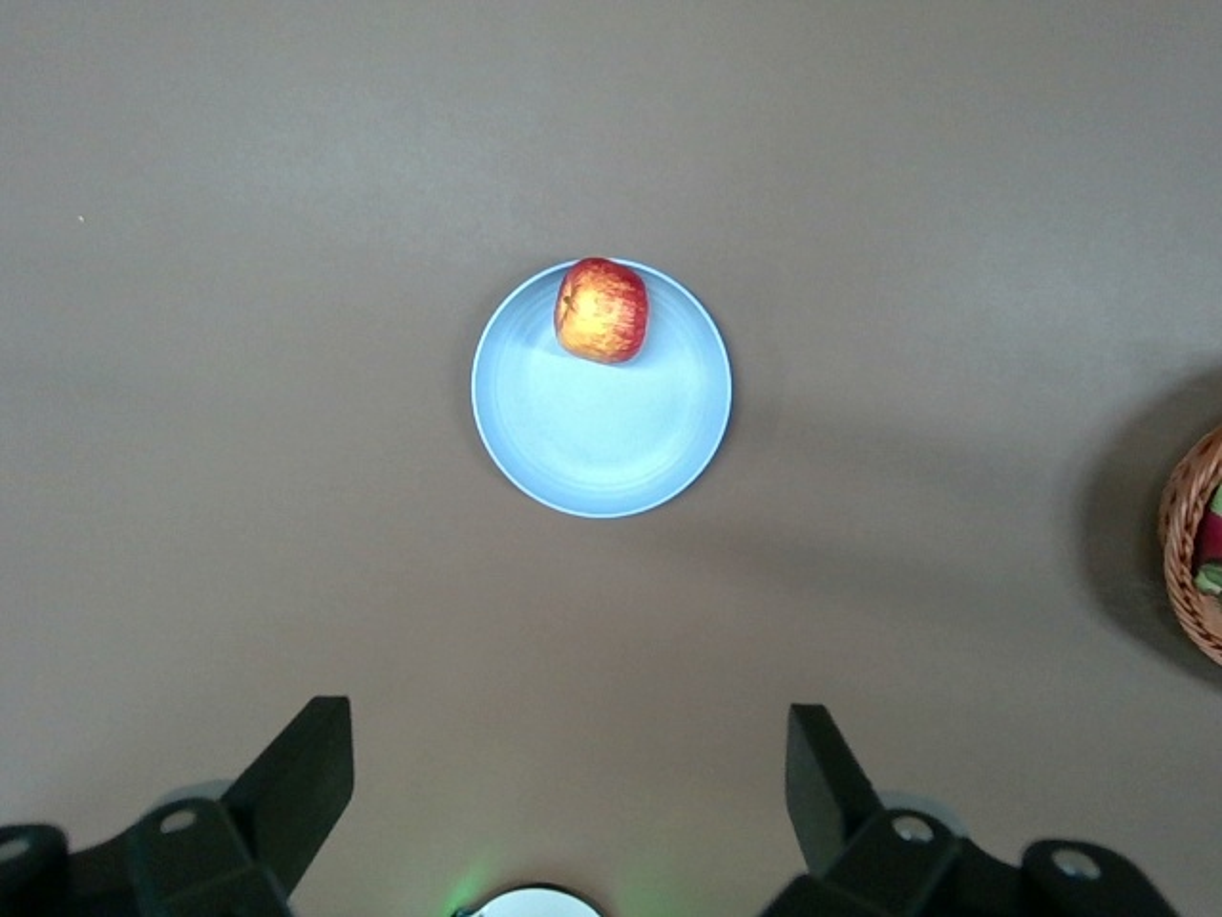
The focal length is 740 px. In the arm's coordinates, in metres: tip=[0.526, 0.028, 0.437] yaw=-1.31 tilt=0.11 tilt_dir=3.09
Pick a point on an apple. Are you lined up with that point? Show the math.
Apple: pixel (600, 312)
Spot straight below the gripper: (621, 441)
Gap right in the image ≈ -0.011 m
Gap up in the image ≈ 0.101 m
Image right, in the arm's axes = (cos(yaw), sin(yaw)) = (cos(-1.31), sin(-1.31)) = (0.258, -0.966)
Image up, in the arm's axes = (-sin(yaw), cos(yaw)) = (0.966, 0.258)
Move = gap right · image right + gap up · image up = -0.011 · (0.258, -0.966) + 0.101 · (0.966, 0.258) = (0.095, 0.037) m
Target = tip + move = (0.526, 0.028) + (0.095, 0.037) = (0.621, 0.065) m
Length of the move = √(0.095² + 0.037²) = 0.102 m
Lined up (within 0.02 m)? 0.102 ≥ 0.02, so no
